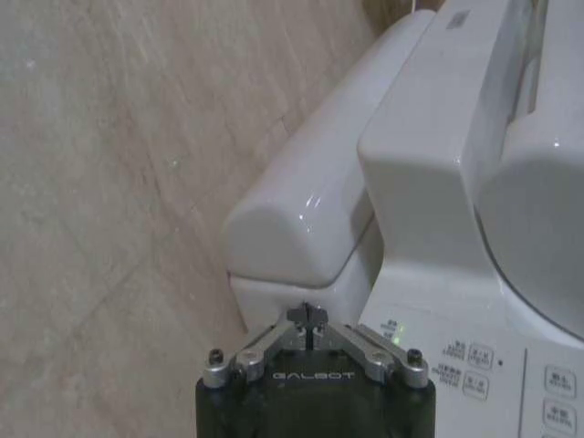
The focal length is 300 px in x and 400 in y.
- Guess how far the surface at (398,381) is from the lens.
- About 0.118 meters.
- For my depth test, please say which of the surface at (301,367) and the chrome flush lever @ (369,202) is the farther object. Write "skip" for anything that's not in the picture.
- skip
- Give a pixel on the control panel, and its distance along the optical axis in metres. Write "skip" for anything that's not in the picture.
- (510,374), 0.171 meters
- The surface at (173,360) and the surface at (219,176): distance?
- Around 0.196 meters.
